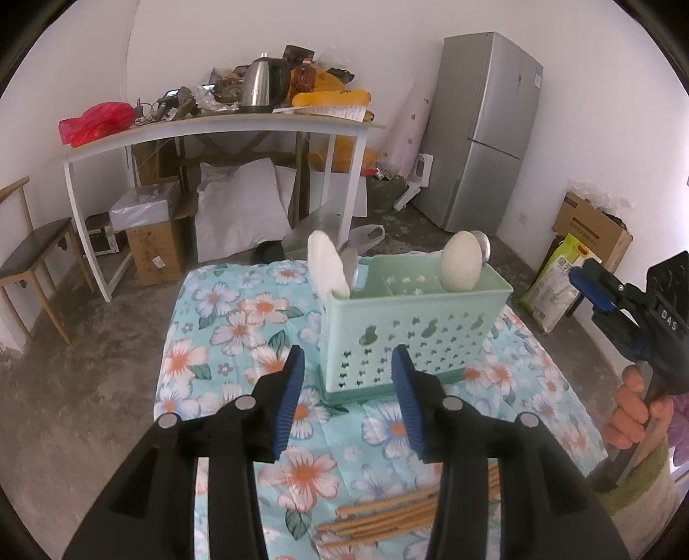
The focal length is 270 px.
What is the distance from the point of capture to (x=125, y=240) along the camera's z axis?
45.07 inches

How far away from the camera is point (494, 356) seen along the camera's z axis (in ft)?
1.07

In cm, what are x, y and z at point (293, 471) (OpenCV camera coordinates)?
(-4.5, 15.8, 18.9)

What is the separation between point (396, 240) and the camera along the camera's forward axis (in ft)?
5.34

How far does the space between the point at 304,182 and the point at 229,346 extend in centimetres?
144.2

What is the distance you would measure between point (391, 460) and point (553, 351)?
1.34m

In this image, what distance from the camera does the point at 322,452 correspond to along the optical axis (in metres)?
0.21

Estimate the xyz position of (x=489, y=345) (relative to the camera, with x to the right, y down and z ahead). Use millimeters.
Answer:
(210, 79, 340)

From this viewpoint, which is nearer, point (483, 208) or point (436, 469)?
point (436, 469)

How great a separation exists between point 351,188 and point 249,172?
2.109 ft

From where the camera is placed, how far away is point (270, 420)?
71 millimetres

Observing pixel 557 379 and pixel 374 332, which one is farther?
pixel 557 379

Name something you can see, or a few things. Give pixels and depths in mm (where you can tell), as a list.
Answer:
- cluttered white table (224, 123): 578 mm
- grey fridge (487, 129): 1320 mm
- cream spoon (462, 267): 210 mm
- metal spoon (483, 247)
- kettle (263, 82): 633 mm
- wooden chair (35, 259)

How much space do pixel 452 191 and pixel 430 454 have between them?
190.0 centimetres

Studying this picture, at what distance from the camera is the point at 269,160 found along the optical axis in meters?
1.18

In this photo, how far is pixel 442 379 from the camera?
28.0 centimetres

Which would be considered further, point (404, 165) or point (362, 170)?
point (404, 165)

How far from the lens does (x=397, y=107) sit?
1.67m
